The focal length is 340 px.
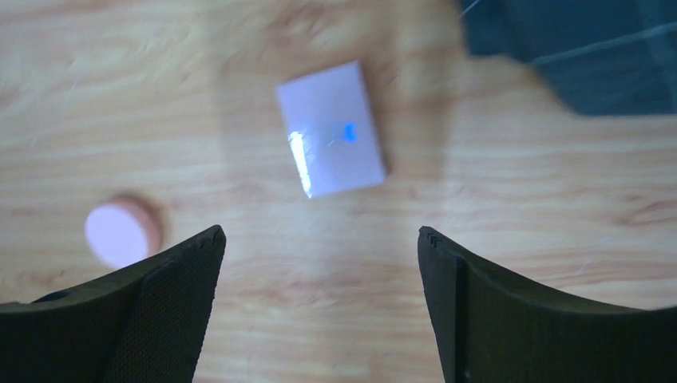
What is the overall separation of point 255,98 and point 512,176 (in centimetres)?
16.8

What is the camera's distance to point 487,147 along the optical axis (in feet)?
0.670

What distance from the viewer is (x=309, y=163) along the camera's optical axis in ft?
0.723

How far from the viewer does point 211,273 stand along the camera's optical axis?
132 millimetres

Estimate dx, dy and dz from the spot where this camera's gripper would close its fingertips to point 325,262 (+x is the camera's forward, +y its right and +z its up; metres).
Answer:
(0.102, -0.001, -0.033)

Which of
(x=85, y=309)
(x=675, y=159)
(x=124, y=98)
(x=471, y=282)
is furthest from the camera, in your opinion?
(x=124, y=98)

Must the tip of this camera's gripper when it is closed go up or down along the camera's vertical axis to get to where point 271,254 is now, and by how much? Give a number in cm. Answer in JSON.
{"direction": "down", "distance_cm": 3.0}

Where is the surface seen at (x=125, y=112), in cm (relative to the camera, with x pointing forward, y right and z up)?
(24.5, -15.1, 5.6)

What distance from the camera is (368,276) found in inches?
9.75

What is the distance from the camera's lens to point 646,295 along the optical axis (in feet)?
0.698

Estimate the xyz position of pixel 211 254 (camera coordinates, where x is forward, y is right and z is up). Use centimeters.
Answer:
(13.3, -4.8, -2.5)

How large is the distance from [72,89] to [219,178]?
0.416 feet

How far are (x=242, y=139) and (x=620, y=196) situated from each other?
236mm

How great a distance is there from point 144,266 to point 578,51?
0.179 metres

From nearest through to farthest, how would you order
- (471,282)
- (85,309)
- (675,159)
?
(85,309) < (471,282) < (675,159)

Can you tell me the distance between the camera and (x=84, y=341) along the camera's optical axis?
2.57 inches

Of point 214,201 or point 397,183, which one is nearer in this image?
point 397,183

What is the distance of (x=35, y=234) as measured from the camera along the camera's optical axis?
30.0cm

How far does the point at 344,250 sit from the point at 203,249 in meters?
0.134

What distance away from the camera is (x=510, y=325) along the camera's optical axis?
0.071 meters

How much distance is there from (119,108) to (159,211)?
0.081 meters

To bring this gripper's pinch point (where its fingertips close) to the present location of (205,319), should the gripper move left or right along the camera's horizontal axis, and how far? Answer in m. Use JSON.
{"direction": "left", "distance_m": 0.042}

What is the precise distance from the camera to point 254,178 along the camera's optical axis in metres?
0.241

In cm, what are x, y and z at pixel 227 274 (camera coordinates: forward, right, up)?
(27.2, -8.5, -6.8)

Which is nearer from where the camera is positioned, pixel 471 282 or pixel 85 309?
pixel 85 309

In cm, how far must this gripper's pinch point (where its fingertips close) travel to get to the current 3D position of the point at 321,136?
8.4

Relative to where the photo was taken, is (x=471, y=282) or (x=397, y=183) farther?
(x=397, y=183)
